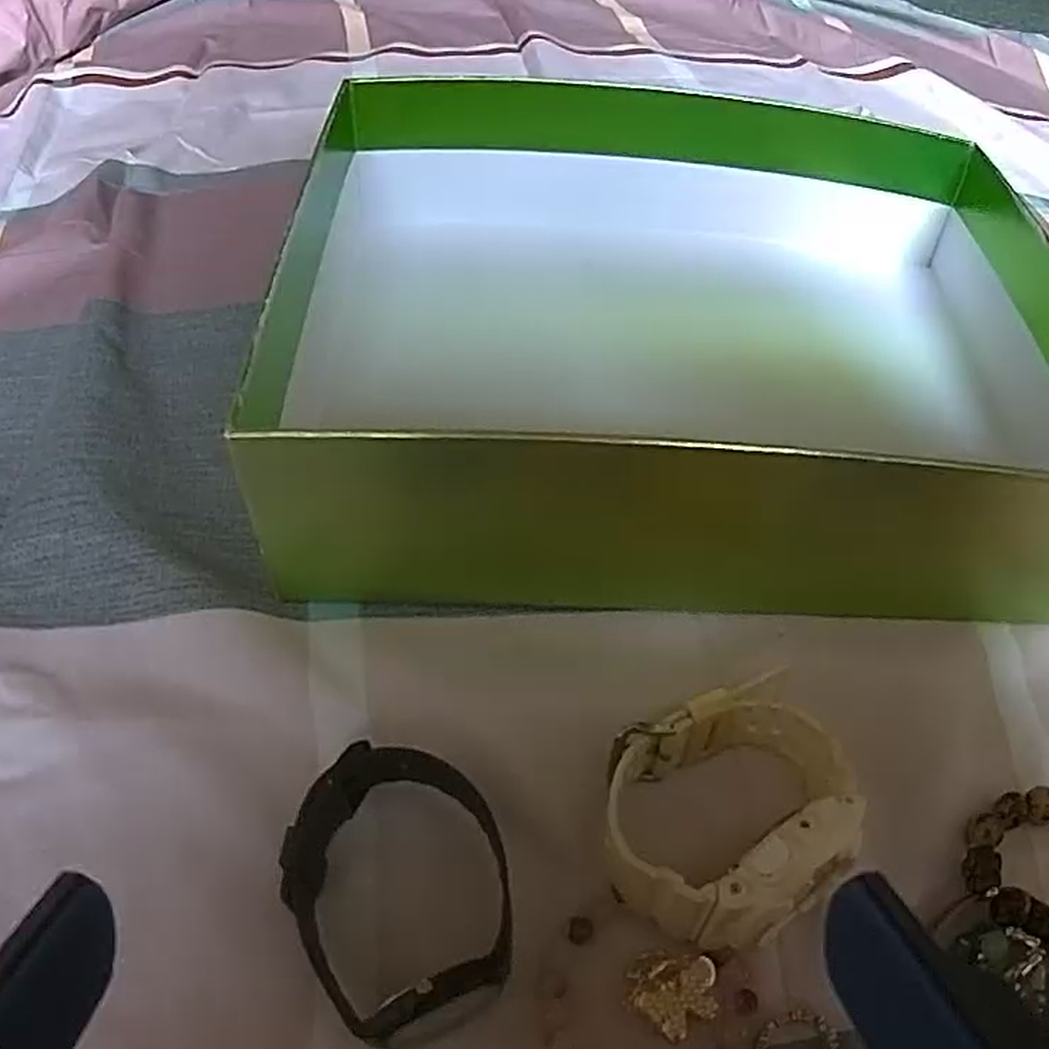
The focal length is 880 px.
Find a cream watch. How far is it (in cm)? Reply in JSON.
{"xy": [722, 917], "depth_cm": 17.8}
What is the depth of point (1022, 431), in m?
0.282
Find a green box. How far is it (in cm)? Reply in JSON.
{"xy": [533, 313], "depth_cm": 31.7}
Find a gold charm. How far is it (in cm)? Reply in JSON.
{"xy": [666, 987], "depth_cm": 18.8}
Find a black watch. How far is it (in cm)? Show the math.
Location: (359, 769)
Edge pixels: (347, 747), (443, 1009)
Apparent size = √((443 − 347)² + (1009 − 747)²) = 279 px
Actual size ≈ 6.8 cm
Depth = focal length × actual size / apparent size = 880 × 6.8 / 279 = 21.4 cm
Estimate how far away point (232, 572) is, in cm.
25.5
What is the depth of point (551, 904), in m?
0.207
